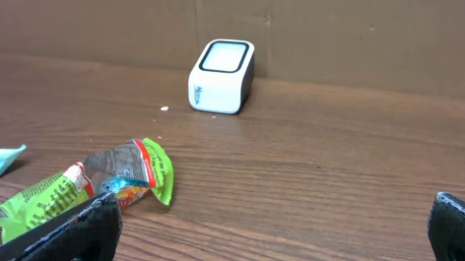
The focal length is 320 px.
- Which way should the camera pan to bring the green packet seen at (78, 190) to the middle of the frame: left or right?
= left
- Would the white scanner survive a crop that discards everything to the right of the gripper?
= yes
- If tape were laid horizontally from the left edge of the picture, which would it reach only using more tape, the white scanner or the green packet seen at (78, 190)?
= the white scanner
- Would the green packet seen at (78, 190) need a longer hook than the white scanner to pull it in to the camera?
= no
